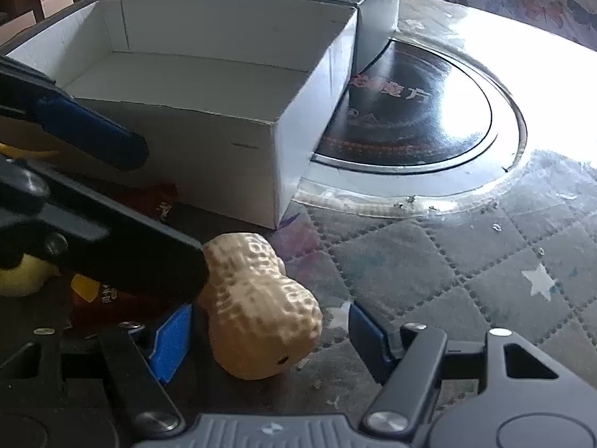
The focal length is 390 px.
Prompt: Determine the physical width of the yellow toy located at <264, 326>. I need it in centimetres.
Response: Looks like 3.6 cm.

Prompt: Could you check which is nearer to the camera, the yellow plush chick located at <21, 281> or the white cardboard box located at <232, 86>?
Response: Should be the yellow plush chick.

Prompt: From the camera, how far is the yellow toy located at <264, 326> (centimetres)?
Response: 12.6 cm.

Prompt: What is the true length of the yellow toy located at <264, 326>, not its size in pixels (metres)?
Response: Somewhere around 0.054 m.

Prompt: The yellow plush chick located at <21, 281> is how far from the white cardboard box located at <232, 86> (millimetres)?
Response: roughly 228 mm

